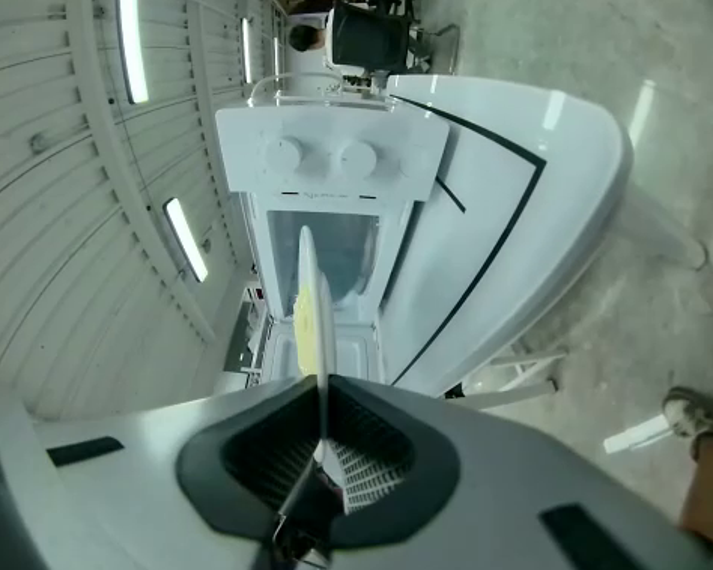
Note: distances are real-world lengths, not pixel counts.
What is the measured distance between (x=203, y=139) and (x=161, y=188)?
4.083ft

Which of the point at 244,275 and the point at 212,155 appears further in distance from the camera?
the point at 244,275

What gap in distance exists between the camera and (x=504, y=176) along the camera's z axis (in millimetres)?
163

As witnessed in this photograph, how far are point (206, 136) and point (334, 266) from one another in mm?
3518

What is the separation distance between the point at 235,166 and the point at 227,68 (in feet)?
14.593

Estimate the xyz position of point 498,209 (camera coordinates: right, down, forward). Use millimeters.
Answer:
(123, -62, 176)

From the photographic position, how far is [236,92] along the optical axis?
2.905 metres

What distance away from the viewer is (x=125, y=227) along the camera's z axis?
144.5 cm

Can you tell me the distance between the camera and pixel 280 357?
44.2 centimetres

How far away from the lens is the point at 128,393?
4.947 ft

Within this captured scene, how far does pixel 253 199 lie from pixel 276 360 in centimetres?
32.0

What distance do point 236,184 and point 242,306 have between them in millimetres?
4211

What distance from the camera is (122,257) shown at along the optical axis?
1455mm

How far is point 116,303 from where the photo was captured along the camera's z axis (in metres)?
1.416

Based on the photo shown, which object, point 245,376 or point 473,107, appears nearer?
point 473,107

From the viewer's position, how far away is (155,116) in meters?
1.447

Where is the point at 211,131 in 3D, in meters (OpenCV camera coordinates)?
(-2.079, -2.253, 2.476)

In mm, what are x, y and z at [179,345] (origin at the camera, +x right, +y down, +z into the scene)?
(-2335, 862, 2475)

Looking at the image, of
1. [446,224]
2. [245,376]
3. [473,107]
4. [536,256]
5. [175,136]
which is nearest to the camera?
[536,256]

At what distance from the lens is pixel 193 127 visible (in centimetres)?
215.6

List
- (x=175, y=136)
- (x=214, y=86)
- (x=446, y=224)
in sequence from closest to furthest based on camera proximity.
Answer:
(x=446, y=224), (x=175, y=136), (x=214, y=86)

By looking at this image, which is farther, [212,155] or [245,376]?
[245,376]

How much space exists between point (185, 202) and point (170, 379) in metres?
2.363
